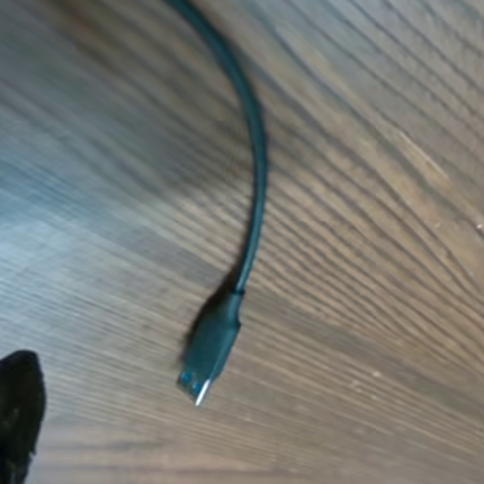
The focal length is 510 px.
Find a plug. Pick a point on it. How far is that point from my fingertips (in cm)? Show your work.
Where the fingertips would meet: at (272, 382), depth ≈ 9.5 cm
Plug: at (218, 325), depth ≈ 17.6 cm
Ahead = object depth − fingertip depth = 17.6 − 9.5 = 8.1 cm
Right of the fingertips ≈ -1.9 cm
Down from the fingertips ≈ 0.9 cm
Distance = √(ahead² + right² + down²) = √(8.1² + (-1.9)² + 0.9²) = 8.4 cm
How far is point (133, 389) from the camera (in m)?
0.20
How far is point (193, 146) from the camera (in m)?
0.14
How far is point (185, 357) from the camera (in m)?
0.19
